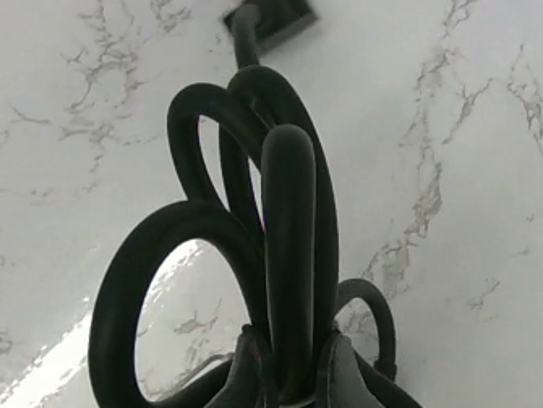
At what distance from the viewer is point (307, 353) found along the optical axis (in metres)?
0.129

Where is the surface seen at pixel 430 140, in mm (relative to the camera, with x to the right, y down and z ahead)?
(73, -29, 291)

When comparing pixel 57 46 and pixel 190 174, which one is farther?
pixel 57 46

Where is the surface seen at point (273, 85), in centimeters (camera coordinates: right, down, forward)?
(0.1, -2.9, 16.0)

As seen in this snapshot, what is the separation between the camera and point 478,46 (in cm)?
29.5

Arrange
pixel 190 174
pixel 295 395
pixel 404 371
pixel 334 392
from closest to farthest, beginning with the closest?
pixel 334 392, pixel 295 395, pixel 190 174, pixel 404 371

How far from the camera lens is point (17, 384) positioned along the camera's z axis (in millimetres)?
279

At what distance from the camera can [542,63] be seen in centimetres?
29.5

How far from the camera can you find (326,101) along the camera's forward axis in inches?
11.50

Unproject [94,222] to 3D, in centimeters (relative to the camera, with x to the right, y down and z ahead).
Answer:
(-7.7, 0.9, 28.6)

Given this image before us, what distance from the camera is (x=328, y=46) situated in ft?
0.966

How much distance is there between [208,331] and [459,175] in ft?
0.440

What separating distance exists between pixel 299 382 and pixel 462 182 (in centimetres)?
18.6

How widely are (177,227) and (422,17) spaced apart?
201mm

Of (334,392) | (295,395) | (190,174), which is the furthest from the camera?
(190,174)

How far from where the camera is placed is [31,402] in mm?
278

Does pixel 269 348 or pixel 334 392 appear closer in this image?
pixel 334 392

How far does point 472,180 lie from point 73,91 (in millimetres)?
183

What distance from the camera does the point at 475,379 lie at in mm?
280

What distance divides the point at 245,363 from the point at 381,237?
0.173m

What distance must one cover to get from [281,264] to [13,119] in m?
0.208

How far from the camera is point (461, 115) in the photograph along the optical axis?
292 millimetres

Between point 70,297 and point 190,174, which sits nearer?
point 190,174
